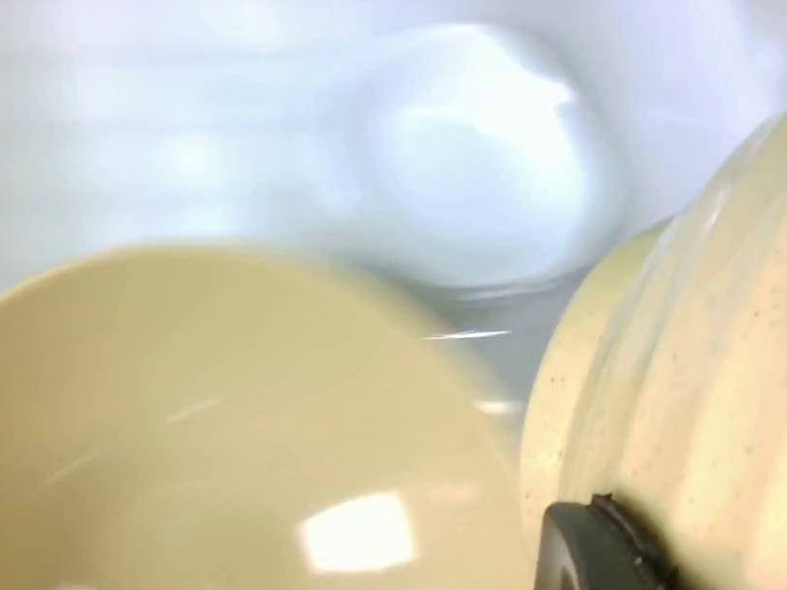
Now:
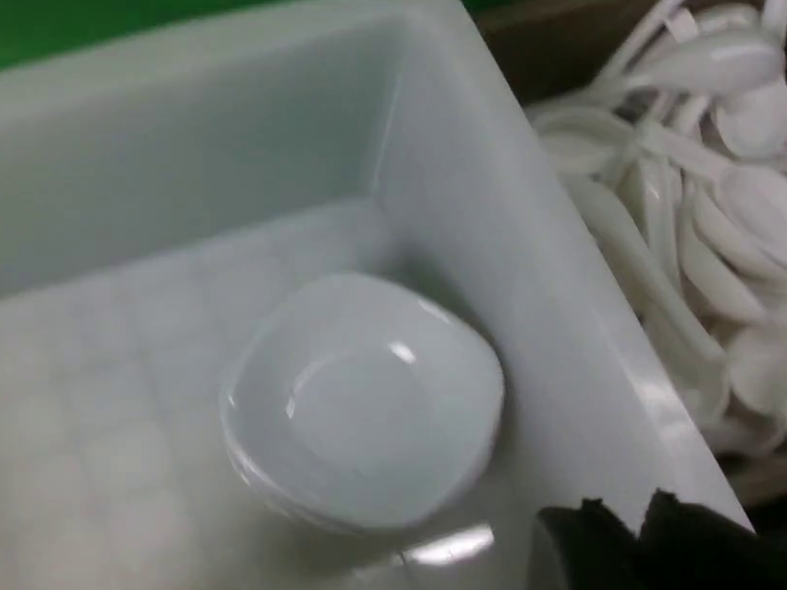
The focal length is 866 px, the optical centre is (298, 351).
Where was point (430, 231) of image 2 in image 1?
[565, 27]
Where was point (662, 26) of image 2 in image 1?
out of view
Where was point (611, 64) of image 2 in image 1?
out of view
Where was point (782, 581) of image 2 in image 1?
on the gripper
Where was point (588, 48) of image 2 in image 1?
out of view
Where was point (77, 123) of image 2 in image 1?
out of view
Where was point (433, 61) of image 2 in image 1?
out of view
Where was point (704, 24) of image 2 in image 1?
out of view
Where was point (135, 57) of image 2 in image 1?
out of view
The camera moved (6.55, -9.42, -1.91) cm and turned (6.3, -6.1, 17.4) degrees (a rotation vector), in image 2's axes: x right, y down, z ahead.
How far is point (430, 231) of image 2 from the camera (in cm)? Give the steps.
In image 1: (565, 27)
Lens distortion: small
With the camera's turn undone = (565, 27) rotated by (-6.3, 6.1, -17.4) degrees = (559, 45)
Disparity in y = 45 − 231 = -186 px
Pixels from centre = 45 − 351 = -306 px
Depth = (focal length × move down − pixels from centre × move ahead) ÷ disparity = (866 × (-9.42) − (-306) × (-1.91)) ÷ (-186) = (-8157.72 − 584.46) ÷ (-186) = -8742.18 ÷ (-186) = 47.0 cm
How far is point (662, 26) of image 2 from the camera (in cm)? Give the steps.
In image 1: out of view, so can't triangulate
Depth by eye ≈ 50.0 cm
